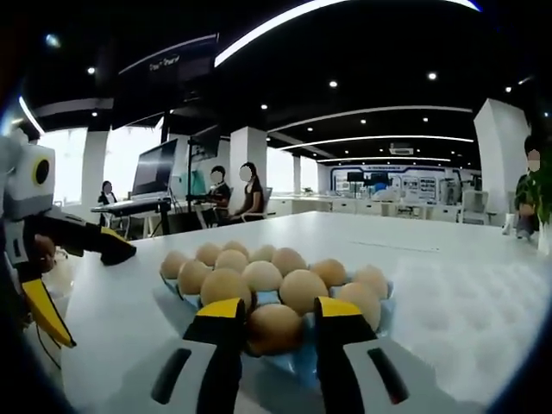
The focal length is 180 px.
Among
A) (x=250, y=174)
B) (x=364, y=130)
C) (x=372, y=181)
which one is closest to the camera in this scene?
(x=250, y=174)

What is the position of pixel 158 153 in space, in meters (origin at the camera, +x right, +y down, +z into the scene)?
(-0.545, -0.275, 0.657)

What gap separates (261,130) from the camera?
4.79m

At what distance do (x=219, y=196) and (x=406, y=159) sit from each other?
6341 millimetres

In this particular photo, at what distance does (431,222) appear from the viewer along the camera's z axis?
2.235 feet

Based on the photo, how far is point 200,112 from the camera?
351.5 centimetres

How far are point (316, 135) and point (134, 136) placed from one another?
5.30 meters

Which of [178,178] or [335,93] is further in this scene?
[178,178]

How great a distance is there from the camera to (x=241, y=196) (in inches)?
181.86

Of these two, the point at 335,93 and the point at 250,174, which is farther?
the point at 335,93

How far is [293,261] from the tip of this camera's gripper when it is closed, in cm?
7.1

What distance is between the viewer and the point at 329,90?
9.311 feet

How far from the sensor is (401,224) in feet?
2.15

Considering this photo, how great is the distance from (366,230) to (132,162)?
4.74 metres

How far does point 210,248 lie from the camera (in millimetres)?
234

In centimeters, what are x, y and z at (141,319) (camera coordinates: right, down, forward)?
(-14.7, 11.3, 12.7)

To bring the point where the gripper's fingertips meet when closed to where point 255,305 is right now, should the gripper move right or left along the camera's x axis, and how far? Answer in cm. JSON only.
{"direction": "left", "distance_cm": 3.0}

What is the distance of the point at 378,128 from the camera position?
4.25 m

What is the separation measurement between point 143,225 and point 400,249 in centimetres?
222.3

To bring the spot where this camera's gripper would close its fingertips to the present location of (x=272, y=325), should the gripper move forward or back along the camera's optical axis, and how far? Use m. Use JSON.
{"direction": "back", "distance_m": 0.034}

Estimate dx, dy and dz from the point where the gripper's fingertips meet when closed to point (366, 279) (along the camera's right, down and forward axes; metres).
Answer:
(0.073, 0.008, 0.027)

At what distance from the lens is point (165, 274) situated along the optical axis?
17.5 centimetres

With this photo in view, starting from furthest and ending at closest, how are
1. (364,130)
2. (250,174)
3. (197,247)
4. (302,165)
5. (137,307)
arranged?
1. (302,165)
2. (364,130)
3. (250,174)
4. (197,247)
5. (137,307)

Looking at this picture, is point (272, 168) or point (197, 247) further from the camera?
point (272, 168)

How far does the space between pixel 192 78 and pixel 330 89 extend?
3.16 m

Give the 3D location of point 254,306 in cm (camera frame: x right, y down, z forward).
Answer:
(-2.0, 7.5, 13.4)

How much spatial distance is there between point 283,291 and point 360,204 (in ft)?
9.05
